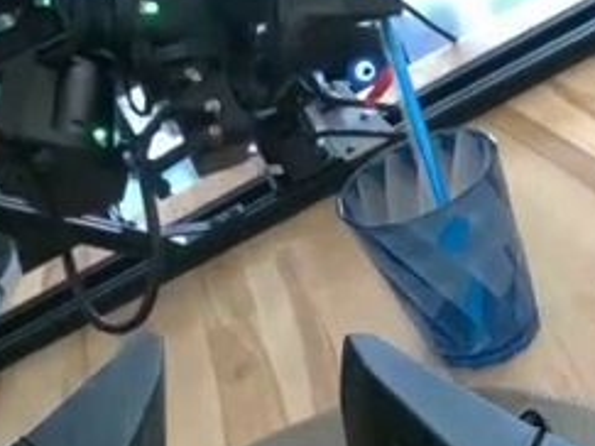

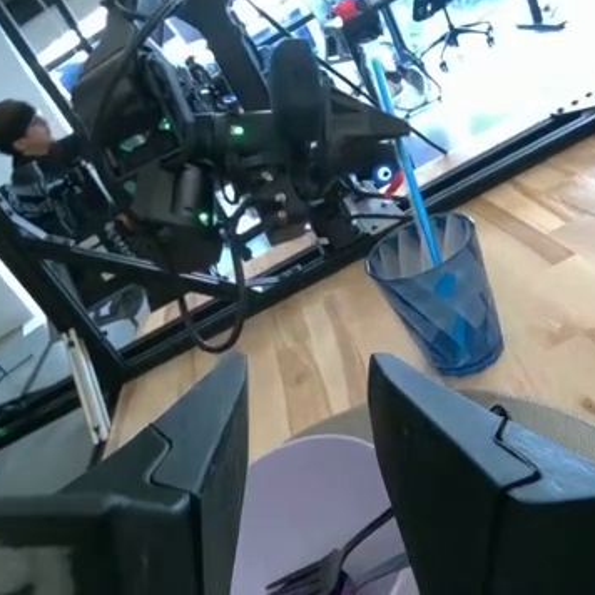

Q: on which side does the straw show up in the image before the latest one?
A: right
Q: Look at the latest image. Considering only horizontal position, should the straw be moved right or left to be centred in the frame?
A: left
